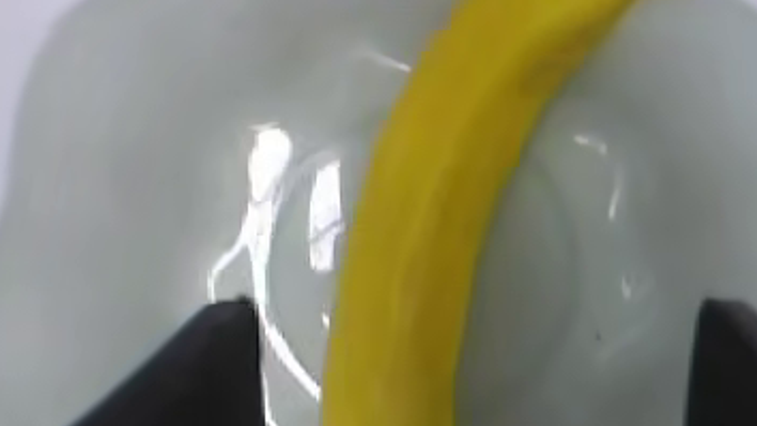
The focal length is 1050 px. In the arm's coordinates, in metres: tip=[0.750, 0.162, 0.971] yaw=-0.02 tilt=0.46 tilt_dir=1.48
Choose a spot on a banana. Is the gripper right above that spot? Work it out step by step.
Banana: at (441, 260)
Going straight down, the gripper lands at: (439, 263)
Offset right in the picture ≈ 0.001 m
Offset up in the picture ≈ 0.001 m
Picture right, in the arm's axes = (cos(yaw), sin(yaw)) = (cos(-0.02), sin(-0.02)) = (1.000, -0.020)
Picture up, in the arm's axes = (-sin(yaw), cos(yaw)) = (0.020, 1.000)
Move = offset right × picture right + offset up × picture up = 0.001 × (1.000, -0.020) + 0.001 × (0.020, 1.000) = (0.001, 0.001) m
Target = tip + move = (0.750, 0.162) + (0.001, 0.001) = (0.751, 0.163) m
Length of the move = √(0.001² + 0.001²) = 0.001 m
Lined up (within 0.02 m)? 0.001 < 0.02, so yes
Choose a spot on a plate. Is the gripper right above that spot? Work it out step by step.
Plate: at (129, 157)
Going straight down, the gripper lands at: (439, 263)
Offset right in the picture ≈ -0.083 m
Offset up in the picture ≈ 0.027 m
Picture right, in the arm's axes = (cos(yaw), sin(yaw)) = (cos(-0.02), sin(-0.02)) = (1.000, -0.020)
Picture up, in the arm's axes = (-sin(yaw), cos(yaw)) = (0.020, 1.000)
Move = offset right × picture right + offset up × picture up = -0.083 × (1.000, -0.020) + 0.027 × (0.020, 1.000) = (-0.082, 0.029) m
Target = tip + move = (0.750, 0.162) + (-0.082, 0.029) = (0.668, 0.191) m
Length of the move = √((-0.082)² + 0.029²) = 0.087 m
Lined up (within 0.02 m)? 0.087 ≥ 0.02, so no
